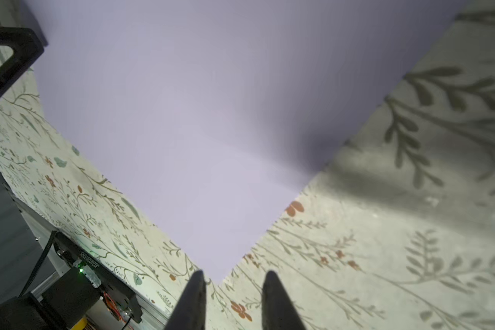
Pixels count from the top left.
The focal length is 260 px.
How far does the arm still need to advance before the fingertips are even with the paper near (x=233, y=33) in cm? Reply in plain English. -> To be level with the paper near (x=233, y=33), the gripper must still advance 3.8cm.
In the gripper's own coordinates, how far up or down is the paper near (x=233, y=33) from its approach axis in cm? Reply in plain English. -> In tool coordinates, the vertical delta from the gripper's pointing axis to the paper near (x=233, y=33) is 7.8cm up.
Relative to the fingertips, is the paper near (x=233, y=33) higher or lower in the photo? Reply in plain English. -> In the photo, the paper near (x=233, y=33) appears higher than the fingertips.
